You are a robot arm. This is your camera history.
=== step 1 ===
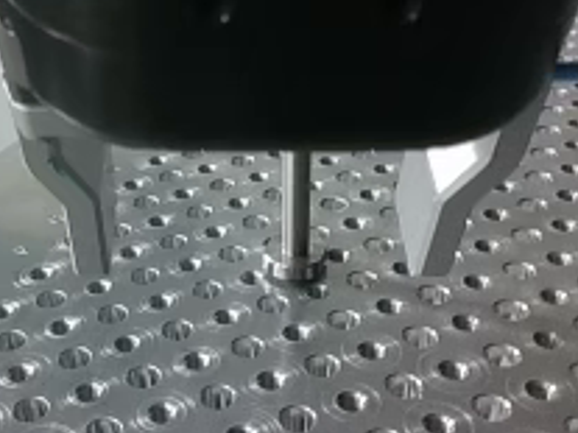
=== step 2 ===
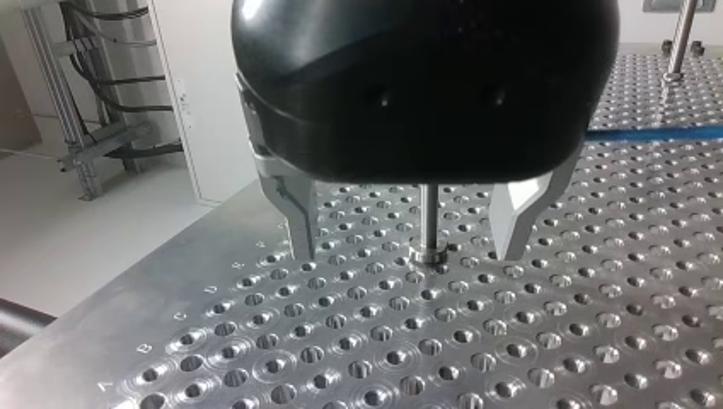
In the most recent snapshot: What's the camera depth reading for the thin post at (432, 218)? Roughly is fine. 9 in
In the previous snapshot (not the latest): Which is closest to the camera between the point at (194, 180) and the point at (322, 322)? the point at (322, 322)
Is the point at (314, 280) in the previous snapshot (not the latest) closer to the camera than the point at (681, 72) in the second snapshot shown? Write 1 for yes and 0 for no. 1
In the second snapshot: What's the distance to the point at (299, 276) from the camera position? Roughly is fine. 9 in
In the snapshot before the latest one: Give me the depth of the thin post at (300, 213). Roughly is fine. 10 in
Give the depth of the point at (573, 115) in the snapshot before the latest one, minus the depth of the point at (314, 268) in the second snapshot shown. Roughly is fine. 4 in
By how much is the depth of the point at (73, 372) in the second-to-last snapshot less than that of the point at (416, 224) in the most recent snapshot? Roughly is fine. 3 in
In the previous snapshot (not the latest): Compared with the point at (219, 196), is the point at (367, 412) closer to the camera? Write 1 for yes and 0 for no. 1
